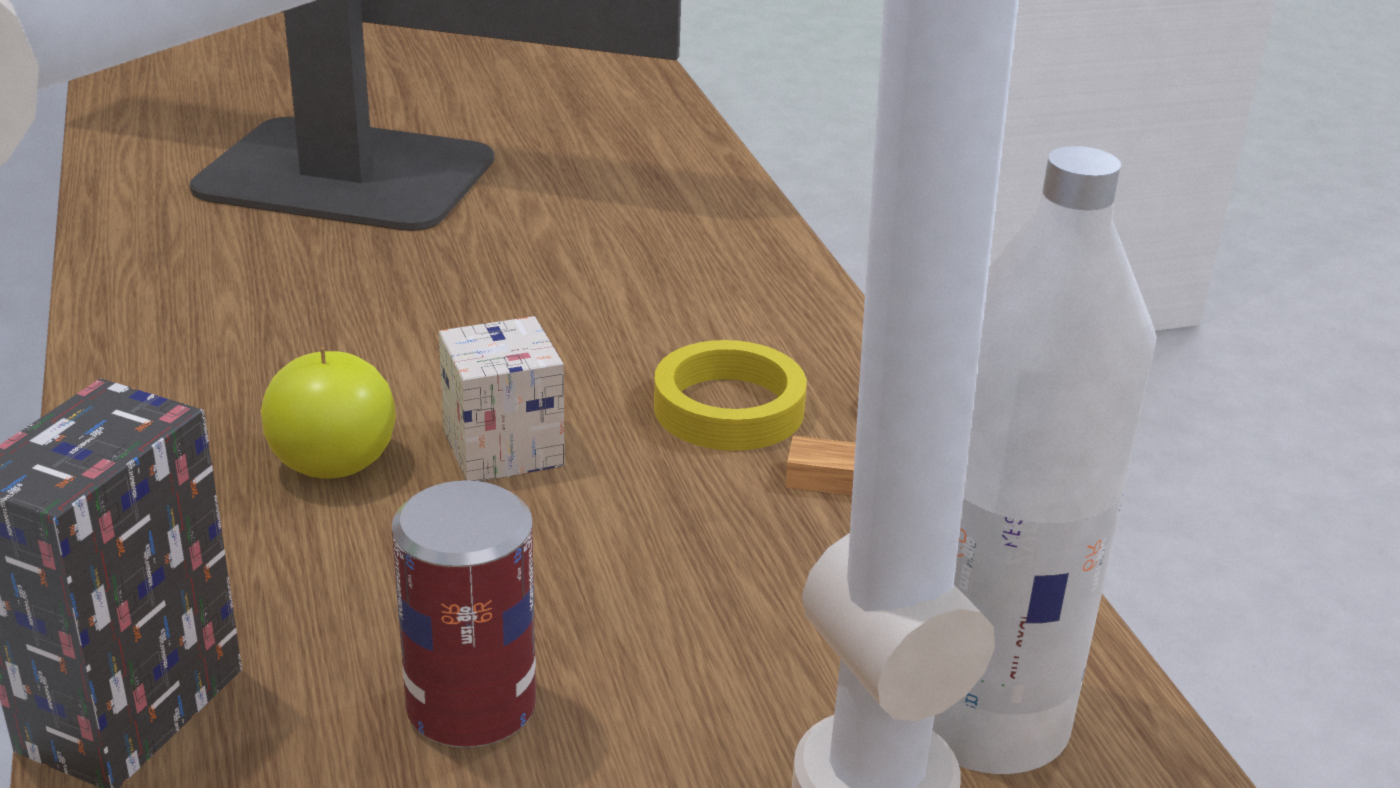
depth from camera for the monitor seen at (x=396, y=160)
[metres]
1.377 metres

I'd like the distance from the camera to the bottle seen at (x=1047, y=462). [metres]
0.701 metres

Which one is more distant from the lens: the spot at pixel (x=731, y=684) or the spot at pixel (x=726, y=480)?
the spot at pixel (x=726, y=480)

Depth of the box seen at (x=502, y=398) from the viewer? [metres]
0.969 metres

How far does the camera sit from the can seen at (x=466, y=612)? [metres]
0.750 metres

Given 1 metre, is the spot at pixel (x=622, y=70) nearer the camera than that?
nope

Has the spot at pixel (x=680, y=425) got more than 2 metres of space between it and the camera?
nope

